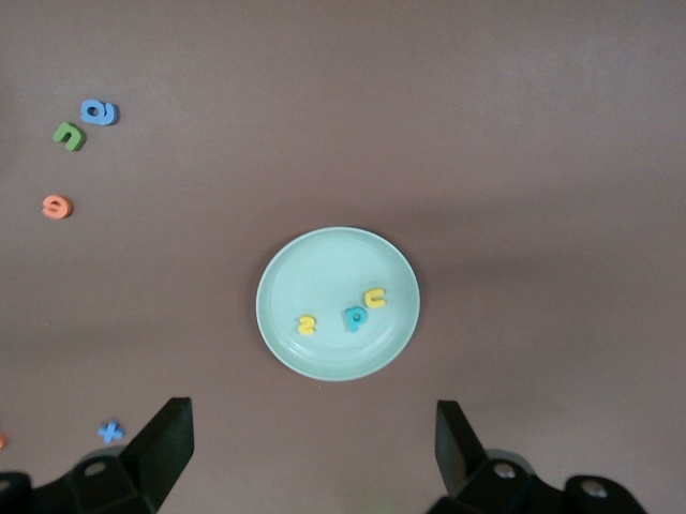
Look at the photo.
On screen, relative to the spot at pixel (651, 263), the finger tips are lower.
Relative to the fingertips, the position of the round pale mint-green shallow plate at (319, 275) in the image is higher.
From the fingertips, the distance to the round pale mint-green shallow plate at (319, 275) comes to 34.9cm.
